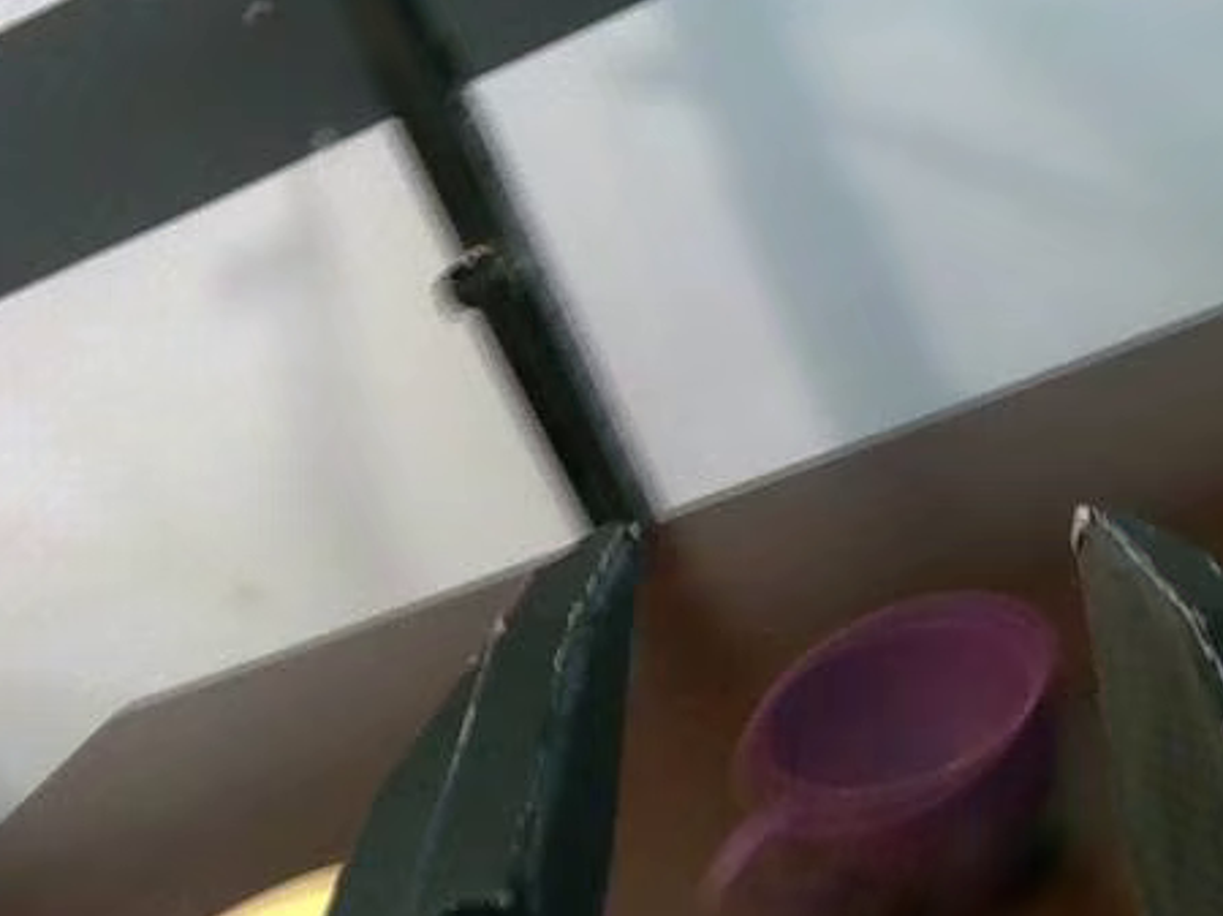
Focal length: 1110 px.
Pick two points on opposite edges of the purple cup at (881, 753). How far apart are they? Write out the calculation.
True span ≈ 8.5 cm
Edges: (877, 905), (885, 609)
Span in the image = √((885 − 877)² + (905 − 609)²) = 296 px
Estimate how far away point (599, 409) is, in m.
0.789
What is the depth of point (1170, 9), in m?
0.858
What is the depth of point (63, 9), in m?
0.843
